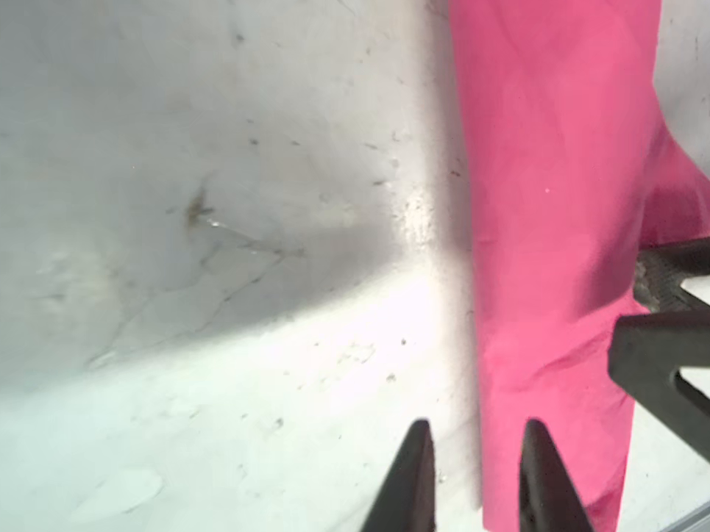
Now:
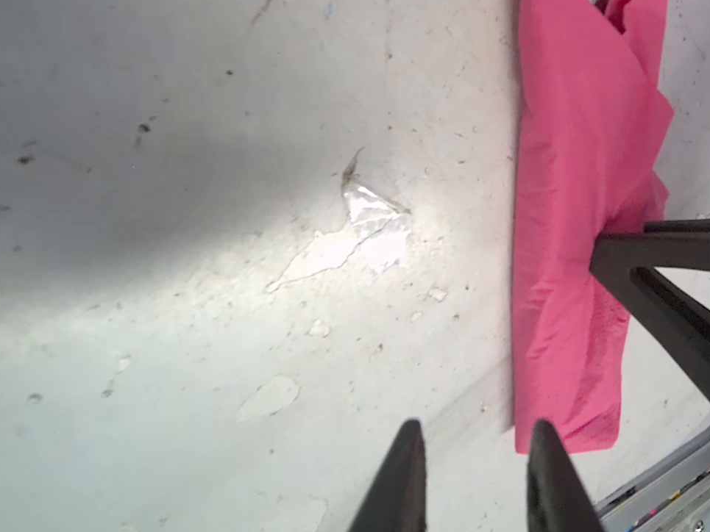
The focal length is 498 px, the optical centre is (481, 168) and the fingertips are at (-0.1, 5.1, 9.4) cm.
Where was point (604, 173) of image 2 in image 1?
[594, 185]
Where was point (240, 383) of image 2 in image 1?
[70, 480]
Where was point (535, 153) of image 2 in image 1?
[488, 165]
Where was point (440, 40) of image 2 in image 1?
[324, 11]
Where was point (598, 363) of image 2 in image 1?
[600, 416]
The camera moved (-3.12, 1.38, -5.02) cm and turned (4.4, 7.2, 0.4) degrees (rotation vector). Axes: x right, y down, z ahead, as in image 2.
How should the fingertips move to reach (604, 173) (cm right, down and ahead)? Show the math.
In image 1: (594, 185)
Lens distortion: small
With the camera's turn undone = (594, 185) rotated by (-4.4, -7.2, -0.4) degrees = (530, 222)
Disparity in x = 530 − 604 = -74 px
Pixels from centre = 530 − 481 = 49 px
Depth = (focal length × move right − pixels from centre × move ahead) / disparity = (498 × (-3.12) − 49 × (-5.02)) / (-74) = (-1553.76 − (-245.98)) / (-74) = -1307.78 / (-74) = 17.7 cm
Right of the camera = (x − centre x) × depth / focal length = (604 − 481) × 17.7 / 498 = 4.4 cm
Down from the camera = (y − centre y) × depth / focal length = (173 − 168) × 17.7 / 498 = 0.2 cm
From the fingertips = (right, down, depth) − fingertips = (4.4, 0.2, 17.7) − (-0.1, 5.1, 9.4) = (4.5, -4.9, 8.3) cm
Would closing now pinch that exact spot? no
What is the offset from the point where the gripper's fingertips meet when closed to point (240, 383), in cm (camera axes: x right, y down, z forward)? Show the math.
In image 1: (70, 480)
Lens distortion: small
With the camera's turn undone = (70, 480) rotated by (-4.4, -7.2, -0.4) degrees = (-75, 586)
Disparity in x = -75 − 240 = -315 px
Pixels from centre = -75 − 481 = -556 px
Depth = (focal length × move right − pixels from centre × move ahead) / disparity = (498 × (-3.12) − (-556) × (-5.02)) / (-315) = (-1553.76 − 2791.12) / (-315) = -4344.88 / (-315) = 13.8 cm
Right of the camera ≈ -6.7 cm
Down from the camera ≈ 5.6 cm
From the fingertips = (right, down, depth) − fingertips = (-6.7, 5.6, 13.8) − (-0.1, 5.1, 9.4) = (-6.6, 0.5, 4.4) cm
Would closing now pinch that exact spot? no
